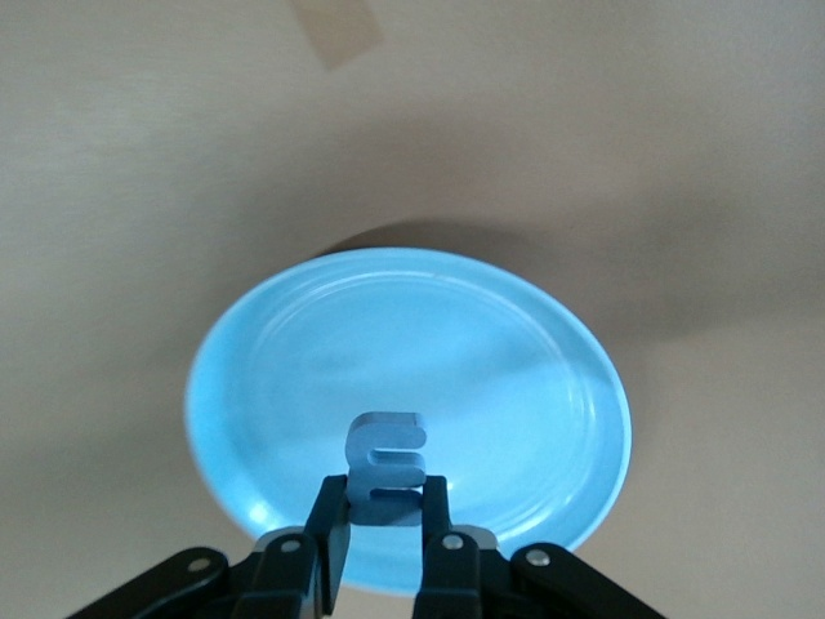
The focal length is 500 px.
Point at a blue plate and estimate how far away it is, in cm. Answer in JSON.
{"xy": [440, 335], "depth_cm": 21.8}
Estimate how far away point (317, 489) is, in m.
0.265
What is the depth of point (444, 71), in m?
0.174
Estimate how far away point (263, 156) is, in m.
0.193
